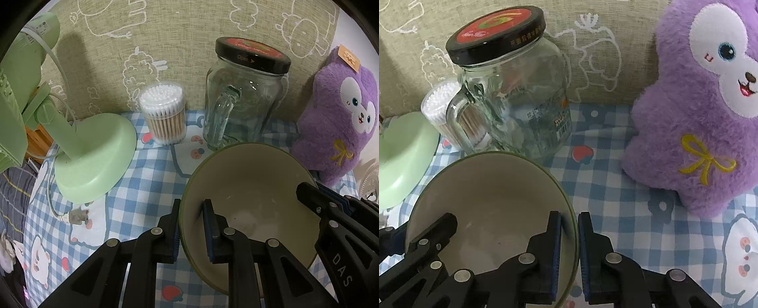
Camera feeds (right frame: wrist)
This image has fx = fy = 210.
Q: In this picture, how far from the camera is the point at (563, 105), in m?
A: ~0.174 m
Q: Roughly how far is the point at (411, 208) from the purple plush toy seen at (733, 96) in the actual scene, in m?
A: ~0.323 m
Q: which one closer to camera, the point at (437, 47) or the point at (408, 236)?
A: The point at (408, 236)
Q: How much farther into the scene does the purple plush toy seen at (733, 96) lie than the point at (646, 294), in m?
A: ~0.035 m
